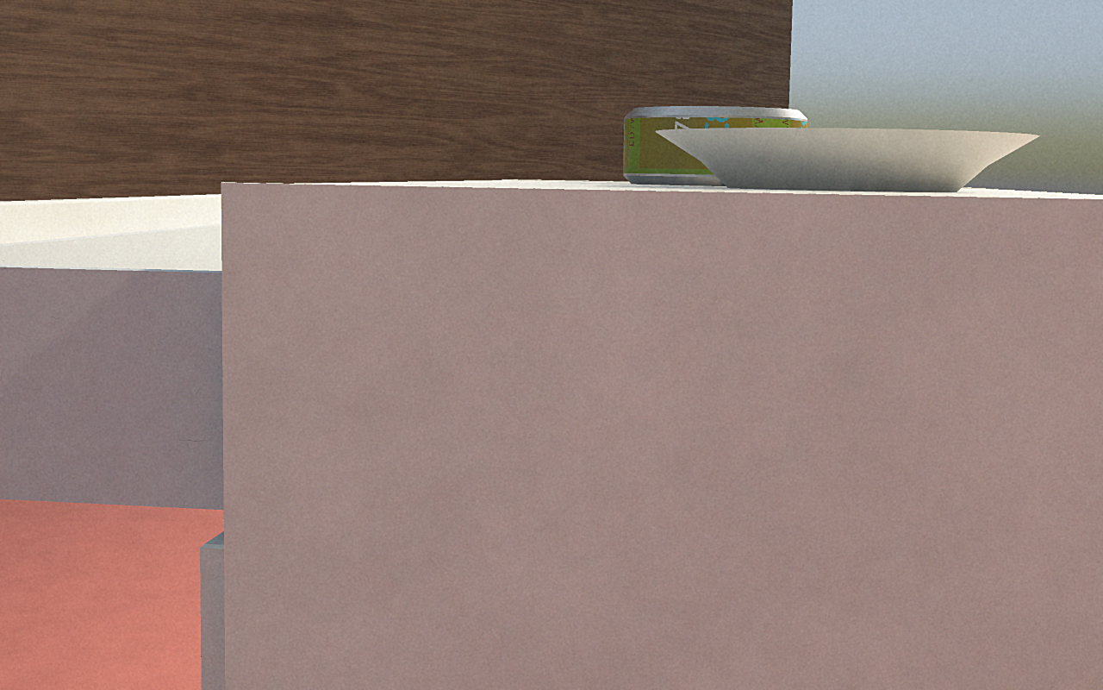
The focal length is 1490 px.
Q: Point (732, 642) — depth?
A: 393 mm
Q: How far is point (137, 681) from the plate @ (845, 157)?
A: 1061 mm
Q: What's the depth to the plate @ (845, 157)?
A: 507 mm
Q: how far point (744, 378) from point (813, 155)
A: 150 mm
